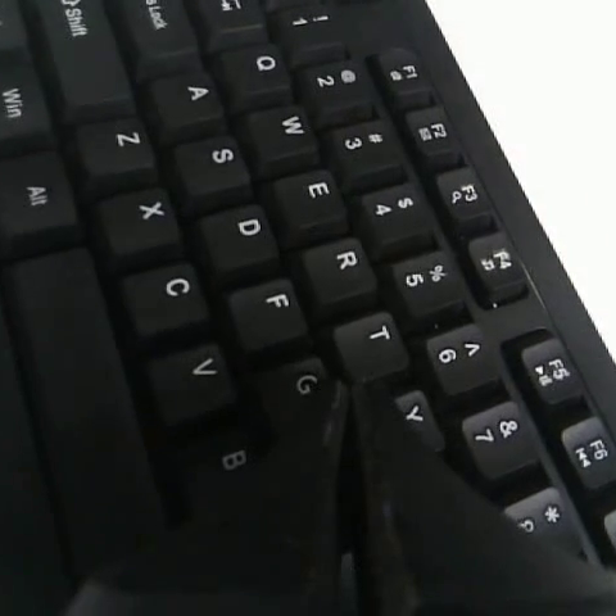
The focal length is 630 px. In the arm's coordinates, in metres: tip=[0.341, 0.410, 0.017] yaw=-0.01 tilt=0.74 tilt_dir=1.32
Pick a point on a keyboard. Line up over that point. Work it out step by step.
Keyboard: at (205, 204)
Going straight down, the gripper lands at: (338, 463)
Offset right in the picture ≈ -0.032 m
Offset up in the picture ≈ 0.056 m
Picture right, in the arm's axes = (cos(yaw), sin(yaw)) = (cos(-0.01), sin(-0.01)) = (1.000, -0.010)
Picture up, in the arm's axes = (-sin(yaw), cos(yaw)) = (0.010, 1.000)
Move = offset right × picture right + offset up × picture up = -0.032 × (1.000, -0.010) + 0.056 × (0.010, 1.000) = (-0.031, 0.056) m
New position = tip + move = (0.341, 0.410) + (-0.031, 0.056) = (0.310, 0.466) m
Length of the move = √((-0.031)² + 0.056²) = 0.064 m
Lined up before moving (within 0.02 m)? 0.064 ≥ 0.02, so no
